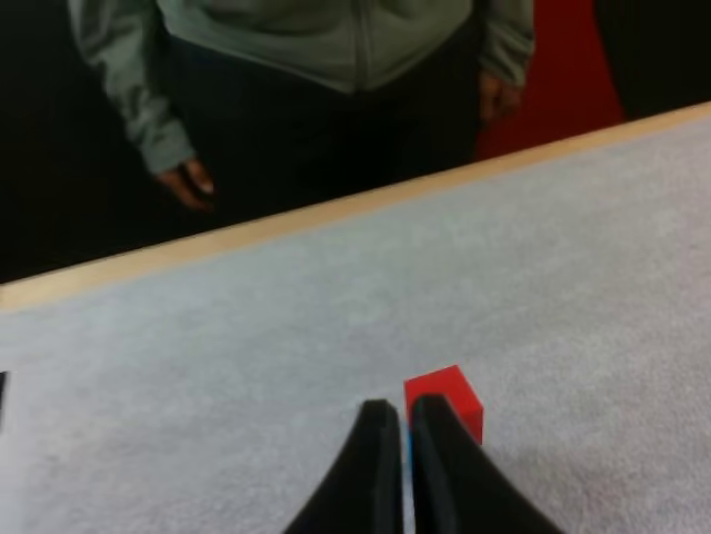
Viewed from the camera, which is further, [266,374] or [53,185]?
[53,185]

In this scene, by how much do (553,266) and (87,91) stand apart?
71.3 centimetres

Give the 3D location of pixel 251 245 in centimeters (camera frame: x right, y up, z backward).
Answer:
(-11.9, 3.4, -67.5)

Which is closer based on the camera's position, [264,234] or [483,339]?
[483,339]

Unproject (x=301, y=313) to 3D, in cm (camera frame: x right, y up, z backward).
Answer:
(-5.9, -2.9, -58.0)

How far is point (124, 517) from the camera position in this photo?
465mm

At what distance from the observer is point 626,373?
45.6cm

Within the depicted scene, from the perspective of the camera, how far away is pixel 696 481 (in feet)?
1.270

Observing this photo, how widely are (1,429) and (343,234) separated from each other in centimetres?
33.6

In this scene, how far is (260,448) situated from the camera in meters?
0.481

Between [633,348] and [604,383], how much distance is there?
0.038m

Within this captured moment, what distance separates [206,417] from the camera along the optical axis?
51.5 cm

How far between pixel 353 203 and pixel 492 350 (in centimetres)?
26.2

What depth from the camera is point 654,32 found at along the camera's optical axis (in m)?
1.013

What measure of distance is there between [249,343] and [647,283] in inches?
12.56

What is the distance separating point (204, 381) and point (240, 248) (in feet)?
0.569

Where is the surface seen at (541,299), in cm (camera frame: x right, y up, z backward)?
(13.3, -1.6, -52.8)

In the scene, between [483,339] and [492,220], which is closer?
[483,339]

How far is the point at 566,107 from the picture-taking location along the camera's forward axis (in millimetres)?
1089

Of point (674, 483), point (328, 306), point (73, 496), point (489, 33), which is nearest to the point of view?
point (674, 483)

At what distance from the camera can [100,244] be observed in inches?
42.28

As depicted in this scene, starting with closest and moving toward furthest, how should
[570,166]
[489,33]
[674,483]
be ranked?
[674,483]
[570,166]
[489,33]

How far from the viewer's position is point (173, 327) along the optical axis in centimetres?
60.5
